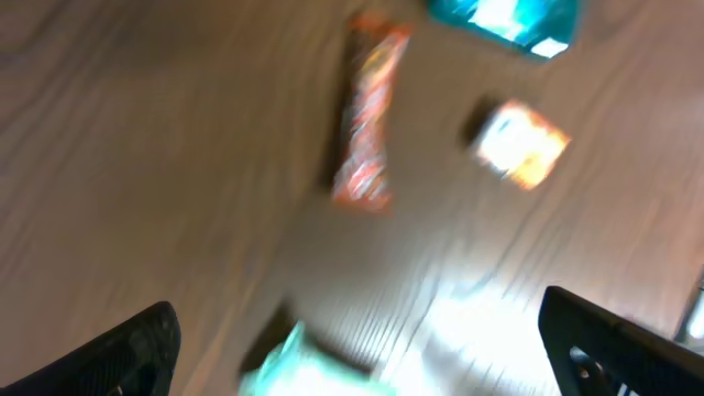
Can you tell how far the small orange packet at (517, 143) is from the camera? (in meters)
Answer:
0.340
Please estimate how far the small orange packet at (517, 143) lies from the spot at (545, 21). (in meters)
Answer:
0.118
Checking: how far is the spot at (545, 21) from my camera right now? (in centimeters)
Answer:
33.6
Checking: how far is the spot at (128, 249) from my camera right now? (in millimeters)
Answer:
321
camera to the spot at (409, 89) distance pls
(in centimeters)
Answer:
35.2
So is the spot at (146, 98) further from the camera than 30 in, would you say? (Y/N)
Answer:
N
